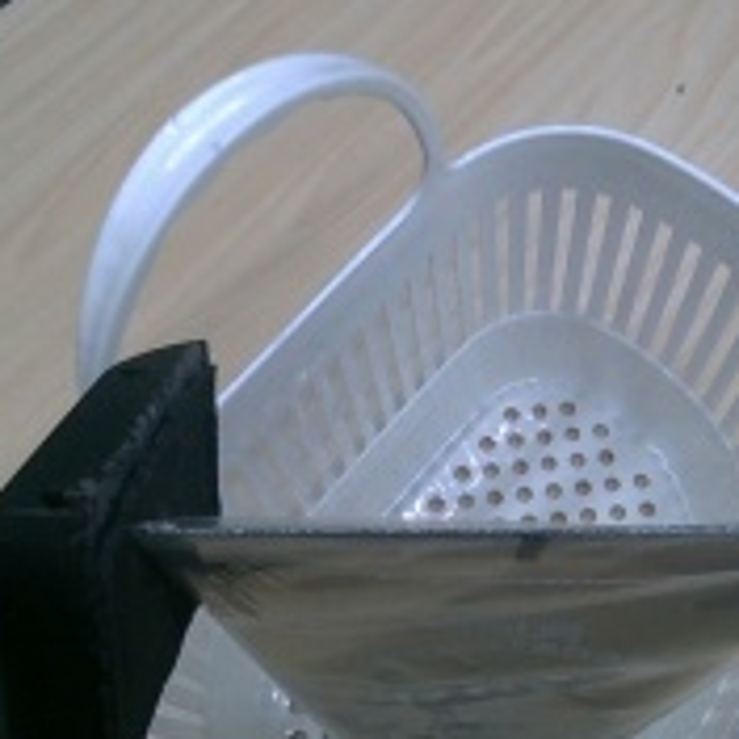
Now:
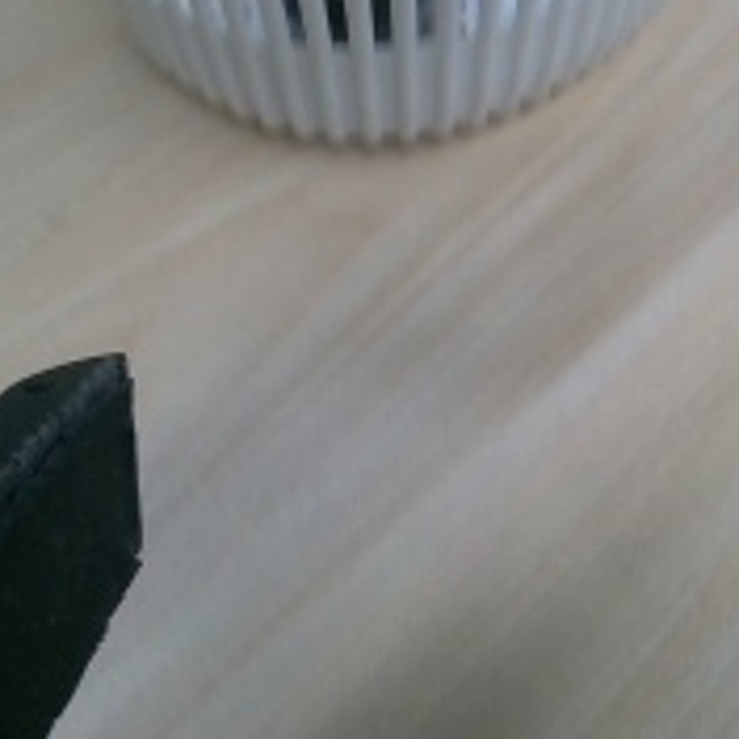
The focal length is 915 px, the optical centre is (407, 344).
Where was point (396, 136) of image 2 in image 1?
out of view
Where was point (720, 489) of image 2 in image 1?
out of view
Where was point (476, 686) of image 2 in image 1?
out of view
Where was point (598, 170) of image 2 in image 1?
out of view
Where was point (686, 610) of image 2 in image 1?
out of view
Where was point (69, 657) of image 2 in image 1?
on the gripper
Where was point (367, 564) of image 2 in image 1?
out of view
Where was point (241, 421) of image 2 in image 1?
out of view
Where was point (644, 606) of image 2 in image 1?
out of view
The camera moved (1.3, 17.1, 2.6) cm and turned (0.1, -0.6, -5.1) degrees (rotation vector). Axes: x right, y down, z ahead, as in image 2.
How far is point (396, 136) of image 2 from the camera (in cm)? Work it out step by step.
Same point in image 1: out of view, so can't triangulate
Depth by eye ≈ 19.1 cm
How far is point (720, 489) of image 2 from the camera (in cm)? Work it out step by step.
Same point in image 1: out of view, so can't triangulate
Depth by eye ≈ 15.8 cm
